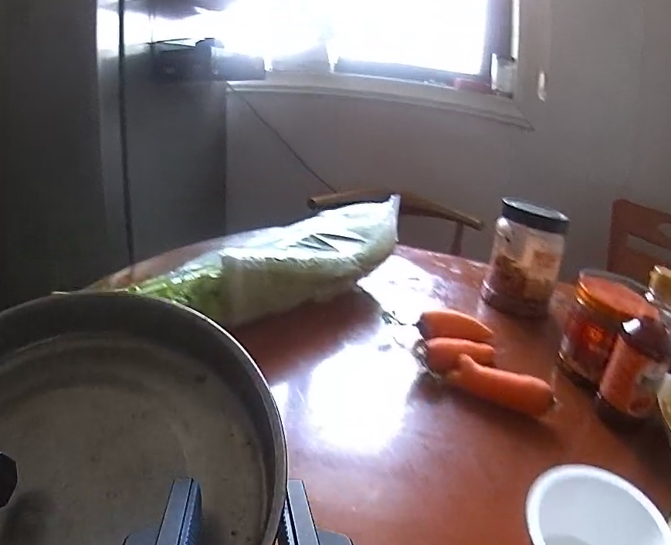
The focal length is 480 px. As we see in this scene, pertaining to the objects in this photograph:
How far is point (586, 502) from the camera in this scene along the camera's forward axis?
0.24 m

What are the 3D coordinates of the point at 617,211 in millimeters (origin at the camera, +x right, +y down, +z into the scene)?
(775, -203, 1139)

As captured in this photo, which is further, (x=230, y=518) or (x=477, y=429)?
(x=477, y=429)

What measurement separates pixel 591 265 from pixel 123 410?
153.7 centimetres

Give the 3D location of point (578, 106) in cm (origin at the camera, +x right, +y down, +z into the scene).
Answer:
(74.5, -52.7, 125.1)

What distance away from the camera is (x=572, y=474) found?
0.811 feet

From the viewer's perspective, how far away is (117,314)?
148mm

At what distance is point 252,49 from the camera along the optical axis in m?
1.15

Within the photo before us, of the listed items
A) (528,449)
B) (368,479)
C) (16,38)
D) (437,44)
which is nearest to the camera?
(368,479)

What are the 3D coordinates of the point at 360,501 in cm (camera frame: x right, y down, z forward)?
(2.0, 14.3, 27.8)

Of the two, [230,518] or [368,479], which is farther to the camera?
[368,479]

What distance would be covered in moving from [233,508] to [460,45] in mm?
1529

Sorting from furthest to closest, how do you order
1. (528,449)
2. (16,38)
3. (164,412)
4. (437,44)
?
(437,44), (16,38), (528,449), (164,412)

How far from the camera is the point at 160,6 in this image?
92.3 cm

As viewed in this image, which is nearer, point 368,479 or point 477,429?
point 368,479

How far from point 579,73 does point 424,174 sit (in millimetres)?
607

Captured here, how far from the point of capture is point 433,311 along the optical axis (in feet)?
1.62

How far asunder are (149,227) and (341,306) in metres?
0.67

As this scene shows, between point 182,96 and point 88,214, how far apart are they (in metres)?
0.42

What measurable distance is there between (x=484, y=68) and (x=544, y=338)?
42.85 inches

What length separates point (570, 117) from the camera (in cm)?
126.9

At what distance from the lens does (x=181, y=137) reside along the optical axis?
1.14m

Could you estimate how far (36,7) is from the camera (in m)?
0.72
